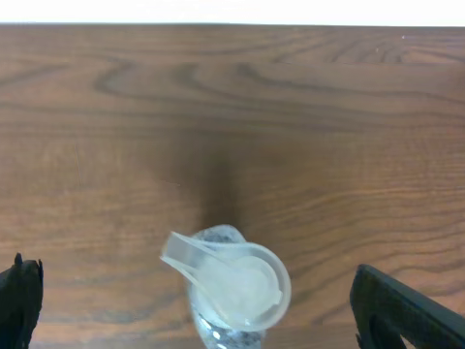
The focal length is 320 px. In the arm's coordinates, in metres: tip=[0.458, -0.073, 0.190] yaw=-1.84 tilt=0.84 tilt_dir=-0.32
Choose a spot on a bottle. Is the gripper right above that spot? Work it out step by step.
Bottle: at (233, 271)
Spot straight below the gripper: (190, 294)
Gap right in the image ≈ 0.018 m
Gap up in the image ≈ 0.008 m
Image right, in the arm's axes = (cos(yaw), sin(yaw)) = (cos(-1.84), sin(-1.84)) = (-0.266, -0.964)
Image up, in the arm's axes = (-sin(yaw), cos(yaw)) = (0.964, -0.266)
Move = gap right * image right + gap up * image up = 0.018 * (-0.266, -0.964) + 0.008 * (0.964, -0.266) = (0.003, -0.019) m
Target = tip + move = (0.458, -0.073) + (0.003, -0.019) = (0.461, -0.092) m
Length of the move = sqrt(0.003^2 + (-0.019)^2) = 0.019 m
Lined up (within 0.02 m)? 0.019 < 0.02, so yes
